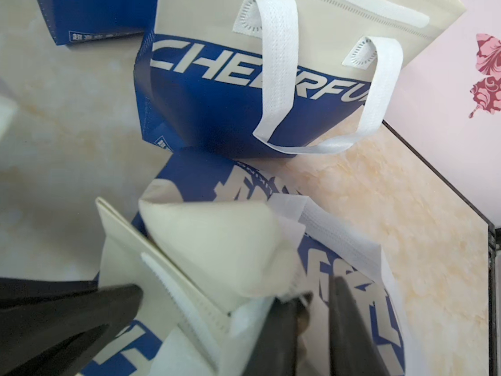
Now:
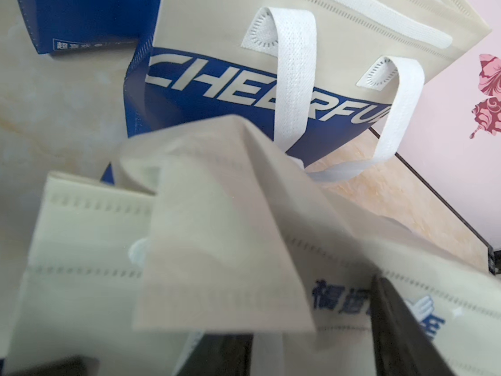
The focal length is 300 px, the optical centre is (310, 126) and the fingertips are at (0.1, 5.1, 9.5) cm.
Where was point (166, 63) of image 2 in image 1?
[168, 48]
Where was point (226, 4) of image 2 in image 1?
out of view
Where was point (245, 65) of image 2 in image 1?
[238, 48]
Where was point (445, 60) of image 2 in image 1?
[424, 38]
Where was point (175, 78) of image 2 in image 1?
[176, 62]
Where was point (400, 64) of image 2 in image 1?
[379, 43]
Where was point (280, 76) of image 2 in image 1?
[265, 56]
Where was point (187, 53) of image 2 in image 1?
[185, 39]
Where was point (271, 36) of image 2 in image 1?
[258, 21]
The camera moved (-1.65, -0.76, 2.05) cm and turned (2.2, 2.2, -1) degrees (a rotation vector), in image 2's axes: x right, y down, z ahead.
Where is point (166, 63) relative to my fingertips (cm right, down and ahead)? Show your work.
Same point in image 1: (168, 48)
Lens distortion: small
Without the rotation = (168, 48) rotated by (-2.2, -2.2, 1) degrees = (156, 56)
Shift in x = 156 - 166 = -10 px
Pixels from centre = 156 - 310 = -154 px
Depth = (focal length * move right - pixels from centre * move ahead) / shift = (300 * (-1.65) - (-154) * 2.05) / (-10) = (-495 - (-315.7)) / (-10) = -179.3 / (-10) = 17.9 cm
Right of the camera ~ -8.6 cm
Down from the camera ~ -3.5 cm
From the fingertips = (right, down, depth) - fingertips = (-8.6, -3.5, 17.9) - (0.1, 5.1, 9.5) = (-8.7, -8.6, 8.4) cm
If I closed now, would that point be between the fingertips? no
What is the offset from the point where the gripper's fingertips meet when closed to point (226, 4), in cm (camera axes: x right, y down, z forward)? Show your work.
Same point in image 1: out of view, so can't triangulate
Depth by eye ~ 15.3 cm
Right of the camera ~ -4.3 cm
Down from the camera ~ -5.8 cm
From the fingertips = (right, down, depth) - fingertips = (-4.3, -5.8, 15.3) - (0.1, 5.1, 9.5) = (-4.4, -10.9, 5.8) cm
If I closed now, would that point be between the fingertips? no
